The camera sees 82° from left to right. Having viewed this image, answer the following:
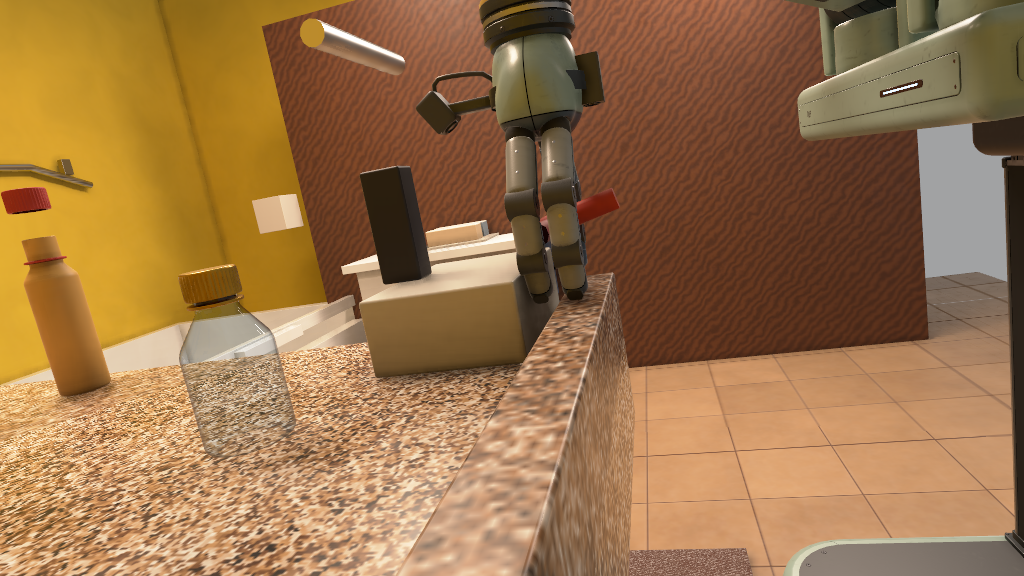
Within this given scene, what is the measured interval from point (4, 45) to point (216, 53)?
3.856 feet

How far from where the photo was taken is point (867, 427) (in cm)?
201.4

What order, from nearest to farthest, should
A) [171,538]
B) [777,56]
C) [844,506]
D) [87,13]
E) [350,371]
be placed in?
[171,538]
[350,371]
[844,506]
[777,56]
[87,13]

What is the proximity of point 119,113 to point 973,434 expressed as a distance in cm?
438.8

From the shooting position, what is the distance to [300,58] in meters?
3.053

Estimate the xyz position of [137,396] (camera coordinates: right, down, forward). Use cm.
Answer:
(-27.8, 8.1, 43.6)

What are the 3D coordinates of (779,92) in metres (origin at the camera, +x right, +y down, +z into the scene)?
(1.187, -0.867, 2.605)

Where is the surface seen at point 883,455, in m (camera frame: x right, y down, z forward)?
(1.158, 0.522, 1.831)

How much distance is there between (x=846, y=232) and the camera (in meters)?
2.664

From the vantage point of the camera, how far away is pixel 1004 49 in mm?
469

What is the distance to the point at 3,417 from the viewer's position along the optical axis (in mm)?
446

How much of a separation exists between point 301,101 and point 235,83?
1126 millimetres

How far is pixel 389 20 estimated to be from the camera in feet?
9.554

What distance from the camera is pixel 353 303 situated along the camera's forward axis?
3.264 metres

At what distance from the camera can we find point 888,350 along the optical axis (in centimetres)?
264.2

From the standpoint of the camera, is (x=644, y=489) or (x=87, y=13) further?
(x=87, y=13)

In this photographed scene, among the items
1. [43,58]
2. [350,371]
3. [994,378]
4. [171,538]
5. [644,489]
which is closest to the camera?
[171,538]

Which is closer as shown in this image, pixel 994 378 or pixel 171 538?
pixel 171 538

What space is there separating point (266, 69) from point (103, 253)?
150.7 cm

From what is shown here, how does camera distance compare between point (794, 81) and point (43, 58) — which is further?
point (43, 58)

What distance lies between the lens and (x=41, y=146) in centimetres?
300.8

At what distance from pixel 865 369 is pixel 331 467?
2.745m

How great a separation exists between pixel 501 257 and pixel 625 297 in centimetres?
255.5
